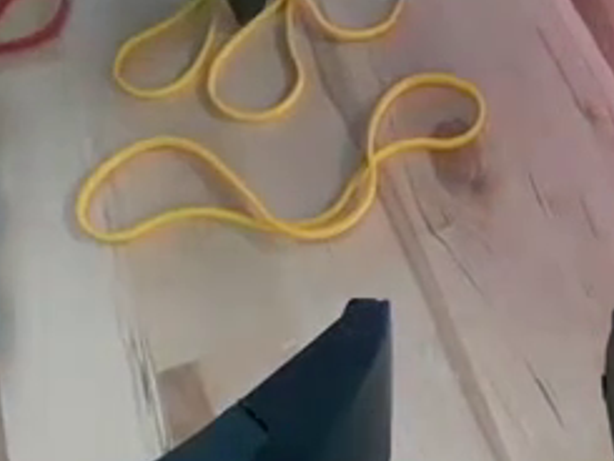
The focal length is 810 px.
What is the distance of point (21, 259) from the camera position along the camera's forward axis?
269 millimetres

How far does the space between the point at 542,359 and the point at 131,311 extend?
124mm

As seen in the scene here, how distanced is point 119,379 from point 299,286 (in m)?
0.058

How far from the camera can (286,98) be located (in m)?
0.283

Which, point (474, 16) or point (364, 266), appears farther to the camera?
point (474, 16)

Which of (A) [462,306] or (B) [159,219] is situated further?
(B) [159,219]

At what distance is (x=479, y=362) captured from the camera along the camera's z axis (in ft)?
0.775

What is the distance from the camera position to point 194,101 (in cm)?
28.8

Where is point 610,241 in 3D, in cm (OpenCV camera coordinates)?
(9.6, 0.4, 24.7)

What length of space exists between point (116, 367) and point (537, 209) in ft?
0.448

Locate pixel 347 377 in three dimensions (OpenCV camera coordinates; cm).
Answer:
(0.4, 1.5, 8.2)

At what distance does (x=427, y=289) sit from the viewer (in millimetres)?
248

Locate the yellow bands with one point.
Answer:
[259, 108]

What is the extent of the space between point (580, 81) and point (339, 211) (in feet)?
0.318

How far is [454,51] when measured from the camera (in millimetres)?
284

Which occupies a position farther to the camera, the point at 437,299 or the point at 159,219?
the point at 159,219

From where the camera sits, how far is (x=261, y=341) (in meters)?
0.248

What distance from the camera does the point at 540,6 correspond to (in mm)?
289
